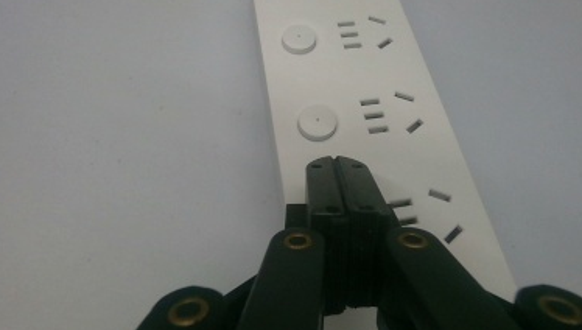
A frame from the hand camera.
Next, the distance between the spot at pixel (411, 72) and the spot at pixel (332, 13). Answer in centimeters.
The 3D distance between the spot at pixel (411, 72) and the spot at pixel (332, 13) comes to 4.6 centimeters.
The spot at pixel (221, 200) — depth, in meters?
The distance between the lens and the spot at pixel (221, 200) is 0.146 meters.
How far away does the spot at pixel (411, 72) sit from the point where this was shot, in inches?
From the viewpoint of this photo, the spot at pixel (411, 72) is 5.5 inches away.
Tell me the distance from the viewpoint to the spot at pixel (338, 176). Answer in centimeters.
From the viewpoint of this photo, the spot at pixel (338, 176) is 9.0 centimeters away.
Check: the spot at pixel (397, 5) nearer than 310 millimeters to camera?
yes
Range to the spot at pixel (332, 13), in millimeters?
The range from the camera to the spot at pixel (332, 13) is 154 millimeters.
